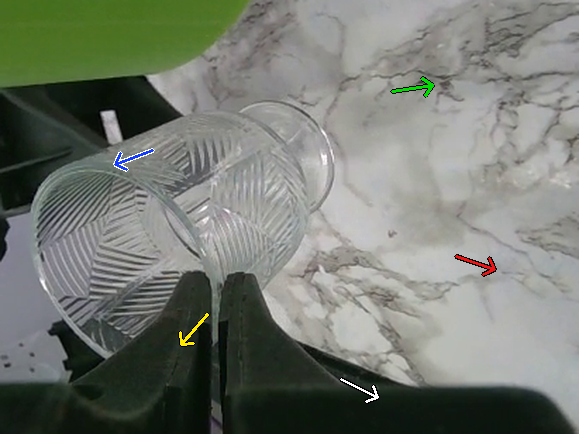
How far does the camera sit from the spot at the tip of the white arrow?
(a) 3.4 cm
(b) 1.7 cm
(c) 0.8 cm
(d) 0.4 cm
(a) 3.4 cm
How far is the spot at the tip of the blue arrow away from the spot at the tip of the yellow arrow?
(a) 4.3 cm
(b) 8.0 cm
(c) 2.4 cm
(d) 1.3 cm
(b) 8.0 cm
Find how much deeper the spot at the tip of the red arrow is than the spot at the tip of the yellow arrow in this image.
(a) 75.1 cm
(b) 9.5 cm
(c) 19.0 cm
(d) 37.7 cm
(c) 19.0 cm
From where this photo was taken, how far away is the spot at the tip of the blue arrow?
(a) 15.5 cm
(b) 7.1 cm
(a) 15.5 cm
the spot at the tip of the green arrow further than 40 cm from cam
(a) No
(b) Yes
(a) No
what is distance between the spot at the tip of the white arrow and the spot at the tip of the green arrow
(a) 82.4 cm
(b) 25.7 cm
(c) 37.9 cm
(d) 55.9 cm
(b) 25.7 cm
